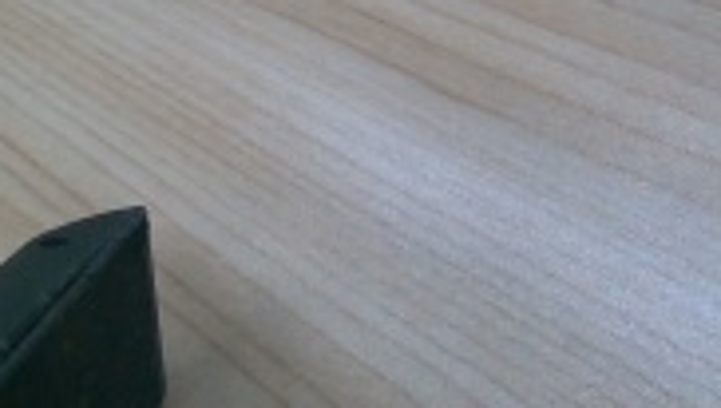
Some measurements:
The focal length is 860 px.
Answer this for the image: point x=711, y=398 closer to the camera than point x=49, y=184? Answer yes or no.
Yes.
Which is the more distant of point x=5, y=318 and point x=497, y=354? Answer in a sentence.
It would be point x=497, y=354.
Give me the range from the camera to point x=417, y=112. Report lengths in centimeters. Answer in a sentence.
I'd estimate 11.8 centimeters.
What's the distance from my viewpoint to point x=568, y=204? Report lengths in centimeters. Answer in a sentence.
Its depth is about 10.9 centimeters.
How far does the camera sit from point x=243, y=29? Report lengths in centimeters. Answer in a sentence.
Point x=243, y=29 sits about 12.7 centimeters away.
